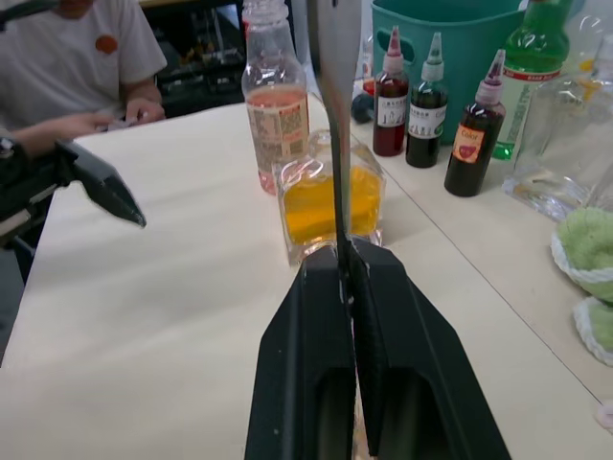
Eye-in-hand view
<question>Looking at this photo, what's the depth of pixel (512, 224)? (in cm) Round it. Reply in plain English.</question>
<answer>37 cm or so.</answer>
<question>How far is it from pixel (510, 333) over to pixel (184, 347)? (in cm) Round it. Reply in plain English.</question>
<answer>I get 25 cm.</answer>
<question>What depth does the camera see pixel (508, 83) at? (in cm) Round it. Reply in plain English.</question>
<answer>It's roughly 40 cm from the lens.</answer>
